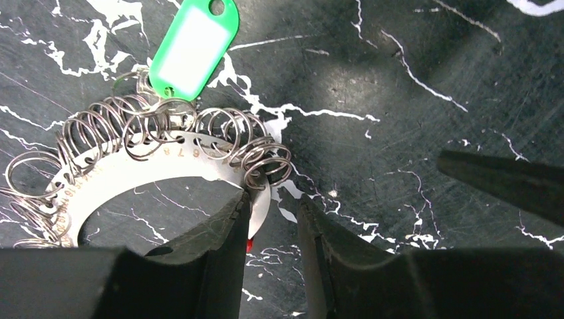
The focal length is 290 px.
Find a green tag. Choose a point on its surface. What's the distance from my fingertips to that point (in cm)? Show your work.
Where the fingertips would meet: at (272, 196), depth ≈ 14.9 cm
Green tag: at (202, 31), depth ≈ 11.4 cm
Ahead = object depth - fingertip depth = 11.4 - 14.9 = -3.5 cm
Right of the fingertips ≈ -2.7 cm
Down from the fingertips ≈ -7.0 cm
Straight-line distance = √(ahead² + right² + down²) = √((-3.5)² + (-2.7)² + (-7.0)²) = 8.3 cm
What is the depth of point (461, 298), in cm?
3.0
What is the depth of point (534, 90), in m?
0.122
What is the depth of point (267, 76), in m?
0.123
